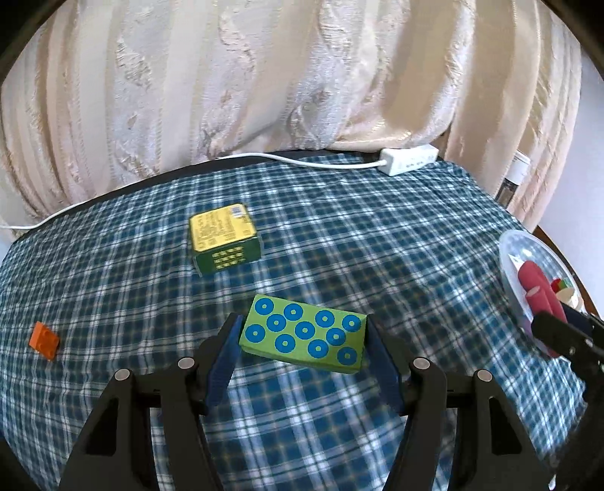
- What's the camera's distance to the spot at <473, 103>?
- Looking through the camera, the spot at <473, 103> is about 38.5 cm away.
- If you measured from the camera, how much farther would the spot at <416, 80> be than the spot at <206, 286>?
- In this image, the spot at <416, 80> is behind the spot at <206, 286> by roughly 9.9 cm.
- The spot at <125, 260> to the spot at <206, 286>, how far?
- The real-world distance between the spot at <125, 260> and the spot at <206, 286> is approximately 12.6 cm.
- Camera-to-spot at <299, 260> range?
- Looking through the camera, the spot at <299, 260> is about 23.5 cm away.
- Determine whether the spot at <201, 350> is positioned farther from the camera than the spot at <353, 258>. (yes/no)
- no
- Please estimate how far the spot at <416, 80> lies from the spot at <299, 260>.
- In the real scene, the spot at <416, 80> and the spot at <299, 260> are separated by 40.5 cm, point to point.
- Determine whether the spot at <125, 260> is located at a distance greater than 54 cm from the camera. (yes/no)
- no
